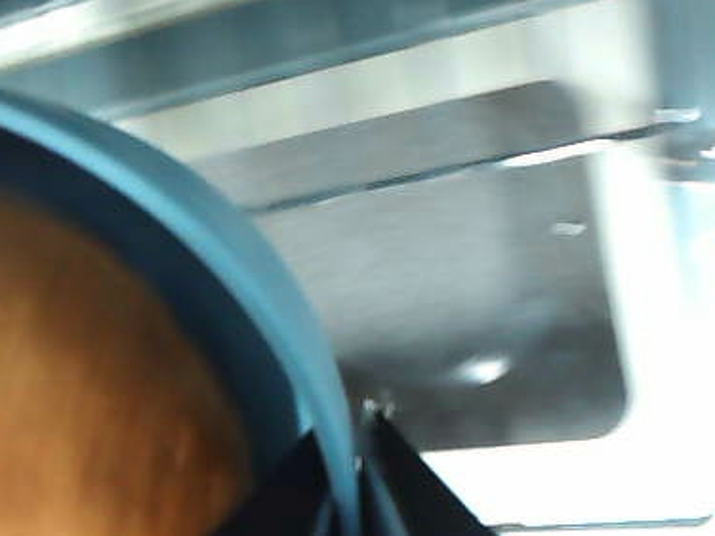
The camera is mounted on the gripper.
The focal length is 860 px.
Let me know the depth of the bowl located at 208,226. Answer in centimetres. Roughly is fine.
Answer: 10cm
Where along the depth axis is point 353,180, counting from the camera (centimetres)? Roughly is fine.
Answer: 27cm
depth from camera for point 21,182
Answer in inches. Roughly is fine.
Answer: 5in
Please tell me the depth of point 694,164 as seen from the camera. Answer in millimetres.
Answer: 234mm
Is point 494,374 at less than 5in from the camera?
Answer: No
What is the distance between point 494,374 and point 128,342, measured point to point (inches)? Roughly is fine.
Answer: 6in
